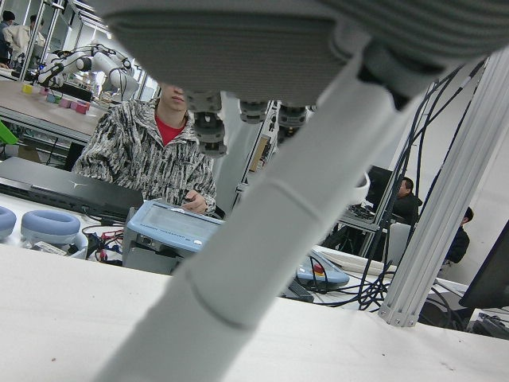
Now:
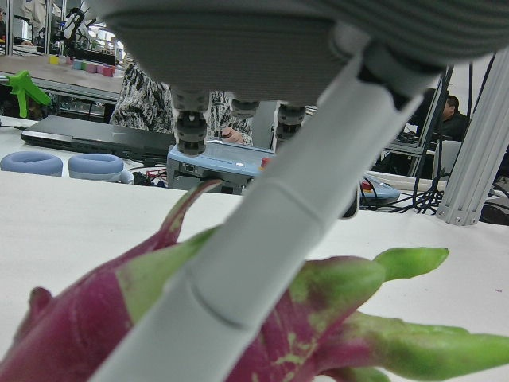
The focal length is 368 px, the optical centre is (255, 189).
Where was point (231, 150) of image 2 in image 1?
[191, 222]
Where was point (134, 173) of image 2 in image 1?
[88, 236]
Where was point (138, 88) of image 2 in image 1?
[109, 138]
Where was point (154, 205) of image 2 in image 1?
[104, 289]
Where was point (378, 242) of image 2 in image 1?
[320, 344]
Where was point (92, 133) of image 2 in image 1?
[53, 182]
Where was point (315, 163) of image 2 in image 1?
moved
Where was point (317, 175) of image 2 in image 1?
moved
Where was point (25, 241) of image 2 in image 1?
out of view
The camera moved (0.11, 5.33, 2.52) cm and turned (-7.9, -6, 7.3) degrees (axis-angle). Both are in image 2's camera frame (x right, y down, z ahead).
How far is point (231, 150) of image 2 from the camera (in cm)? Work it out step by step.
In image 1: (191, 222)
Lens distortion: small
Corrected for the turn = (191, 222) rotated by (7.9, 6, -7.3) degrees = (232, 176)
Parallax in y = 176 − 150 = 26 px
Pixels from centre = 176 − 189 = -13 px
Depth = (focal length × move down − pixels from centre × move ahead) ÷ parallax = (368 × 5.33 − (-13) × 2.52) ÷ 26 = (1961.44 − (-32.76)) ÷ 26 = 1994.2 ÷ 26 = 76.7 cm
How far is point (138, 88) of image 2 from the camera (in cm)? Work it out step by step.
In image 1: (109, 138)
Lens distortion: small
Corrected for the turn = (109, 138) rotated by (7.9, 6, -7.3) degrees = (141, 104)
Parallax in y = 104 − 88 = 16 px
Pixels from centre = 104 − 189 = -85 px
Depth = (focal length × move down − pixels from centre × move ahead) ÷ parallax = (368 × 5.33 − (-85) × 2.52) ÷ 16 = (1961.44 − (-214.2)) ÷ 16 = 2175.64 ÷ 16 = 136.0 cm
